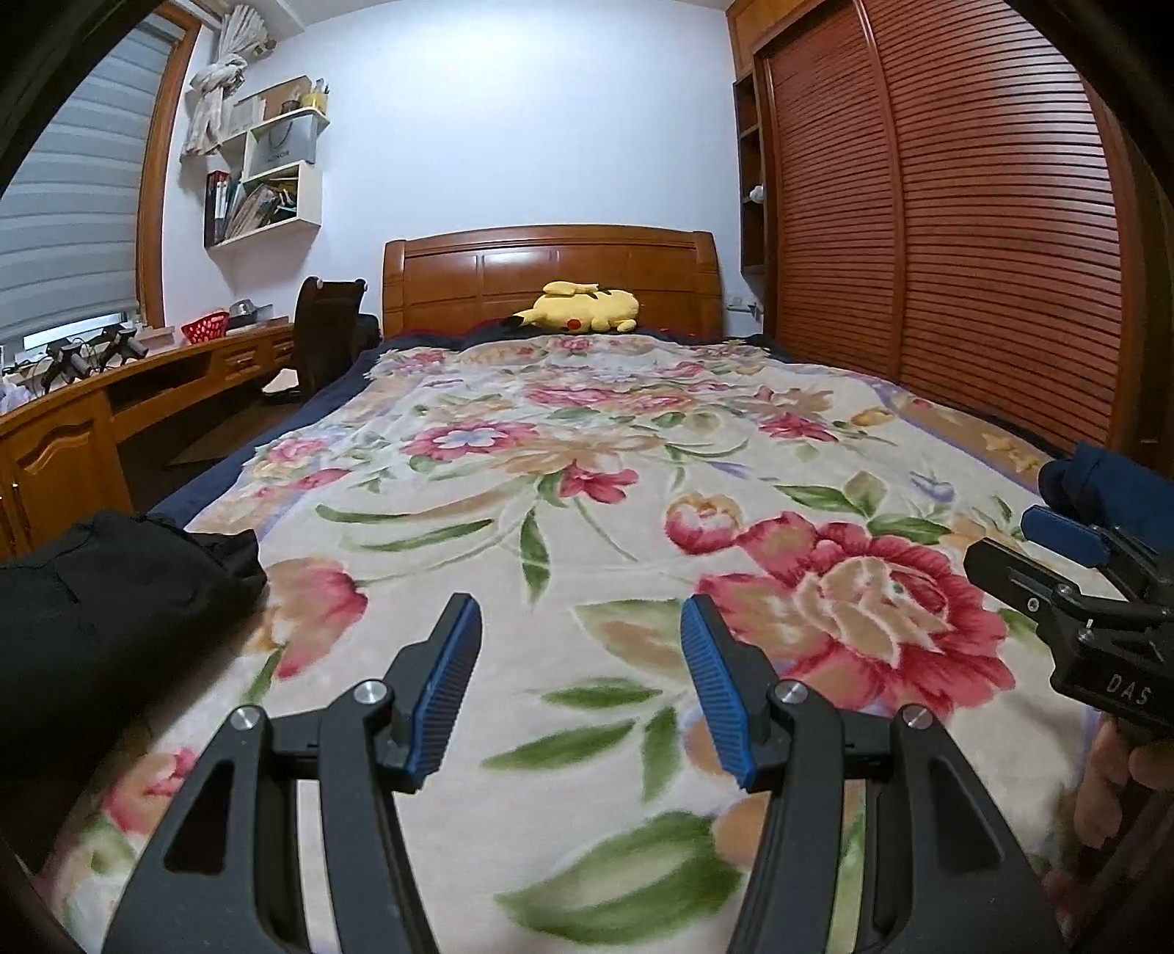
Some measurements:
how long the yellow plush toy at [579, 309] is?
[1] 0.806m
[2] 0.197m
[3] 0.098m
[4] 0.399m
4
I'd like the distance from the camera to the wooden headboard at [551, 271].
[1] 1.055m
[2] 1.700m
2
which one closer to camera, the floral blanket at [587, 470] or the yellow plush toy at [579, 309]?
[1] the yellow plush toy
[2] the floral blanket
2
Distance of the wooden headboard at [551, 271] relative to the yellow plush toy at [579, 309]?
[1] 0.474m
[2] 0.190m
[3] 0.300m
3
